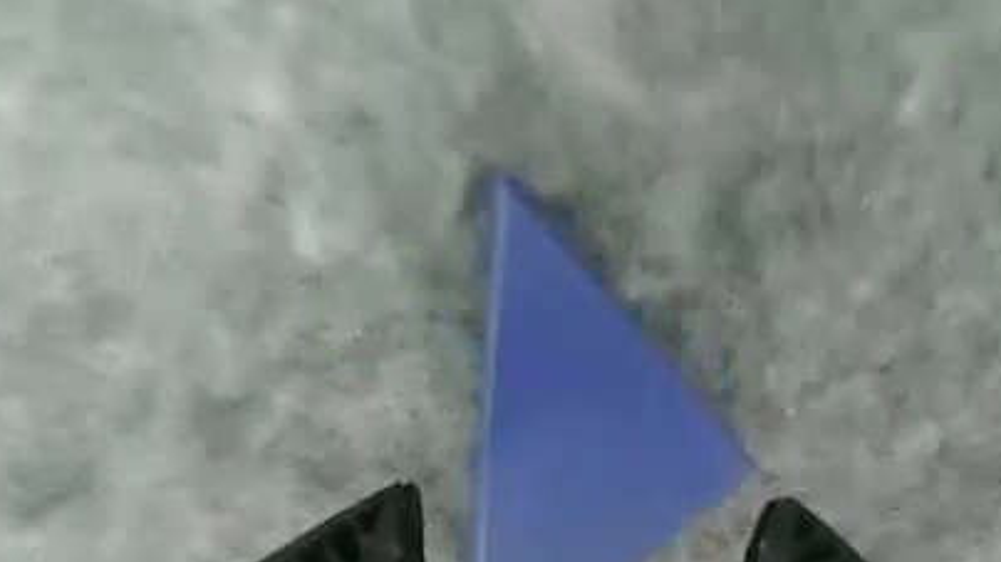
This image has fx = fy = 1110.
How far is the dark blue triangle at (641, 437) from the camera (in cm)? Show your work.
True span ≈ 3.4 cm
Endpoints: (479, 431), (741, 442)
Apparent span = √((741 - 479)² + (442 - 431)²) = 262 px
Distance = focal length × true span / apparent span = 1110 × 3.4 / 262 = 14.4 cm
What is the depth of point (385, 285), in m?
0.143
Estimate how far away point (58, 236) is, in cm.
14.2
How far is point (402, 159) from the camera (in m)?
0.139
